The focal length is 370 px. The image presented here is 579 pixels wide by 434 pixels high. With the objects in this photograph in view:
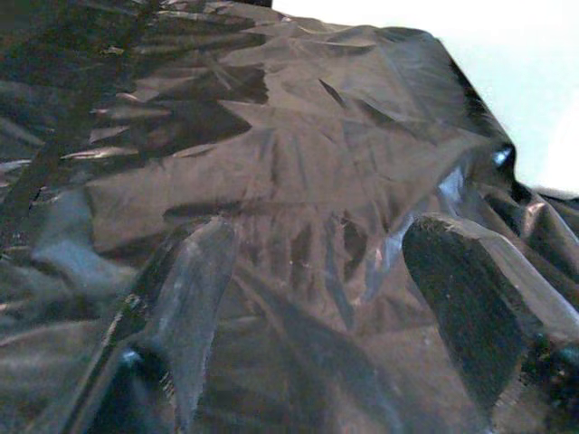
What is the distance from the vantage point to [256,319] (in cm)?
18.6

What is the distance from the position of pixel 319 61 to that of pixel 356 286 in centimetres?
35.4

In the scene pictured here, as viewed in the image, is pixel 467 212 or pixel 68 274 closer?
pixel 68 274

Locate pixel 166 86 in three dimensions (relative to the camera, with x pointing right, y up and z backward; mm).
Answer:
(-128, 127, -366)

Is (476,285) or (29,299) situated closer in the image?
(476,285)

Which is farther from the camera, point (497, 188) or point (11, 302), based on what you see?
point (497, 188)

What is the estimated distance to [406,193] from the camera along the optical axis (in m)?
0.293

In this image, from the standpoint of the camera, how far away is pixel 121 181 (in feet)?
0.828

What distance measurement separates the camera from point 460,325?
79 millimetres

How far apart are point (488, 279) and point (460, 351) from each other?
0.019 metres

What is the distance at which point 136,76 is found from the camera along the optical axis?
1.219 ft

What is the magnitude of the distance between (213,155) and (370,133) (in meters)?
0.157

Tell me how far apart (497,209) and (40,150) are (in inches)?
13.86

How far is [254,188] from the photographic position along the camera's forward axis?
0.888 feet

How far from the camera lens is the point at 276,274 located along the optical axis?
0.697 feet

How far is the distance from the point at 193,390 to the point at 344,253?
17.1 cm

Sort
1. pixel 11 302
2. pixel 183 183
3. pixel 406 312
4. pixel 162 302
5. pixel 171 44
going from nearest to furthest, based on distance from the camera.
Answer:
pixel 162 302, pixel 11 302, pixel 406 312, pixel 183 183, pixel 171 44

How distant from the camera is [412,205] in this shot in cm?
28.2

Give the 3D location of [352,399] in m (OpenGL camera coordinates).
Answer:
(0.026, -0.083, -0.166)

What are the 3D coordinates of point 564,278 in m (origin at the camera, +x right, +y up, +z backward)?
(0.180, -0.042, -0.248)

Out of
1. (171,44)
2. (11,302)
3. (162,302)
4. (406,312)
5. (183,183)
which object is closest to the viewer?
(162,302)

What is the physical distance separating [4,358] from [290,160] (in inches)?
8.59

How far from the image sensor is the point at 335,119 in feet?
1.213
